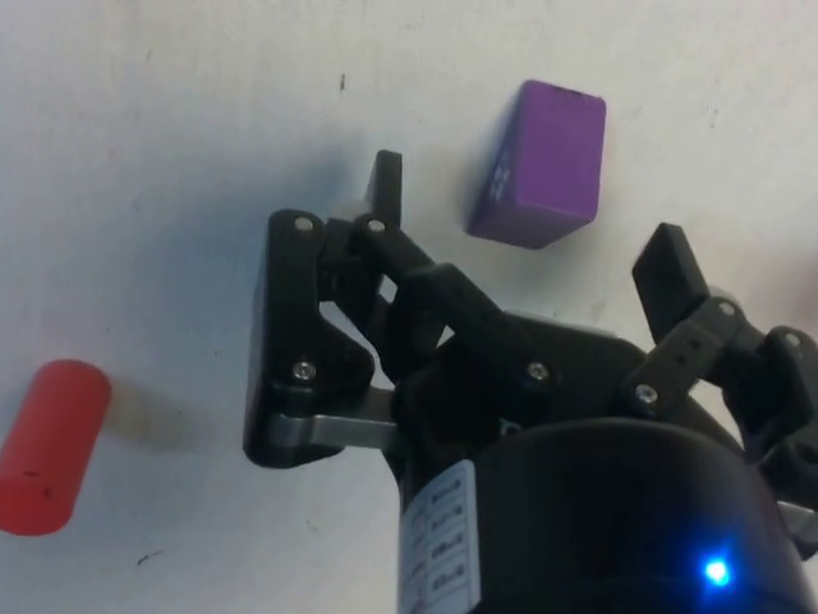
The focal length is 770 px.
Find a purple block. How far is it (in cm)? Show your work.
Position in the image: (541, 192)
Edges: (525, 247), (567, 89)
Apparent span = sqrt((567 - 525)**2 + (247 - 89)**2) = 163 px
True span ~ 5.6 cm
Depth = focal length * true span / apparent span = 770 * 5.6 / 163 = 26.5 cm
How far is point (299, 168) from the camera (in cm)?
25.8
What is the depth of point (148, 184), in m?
0.26
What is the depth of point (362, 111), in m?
0.25
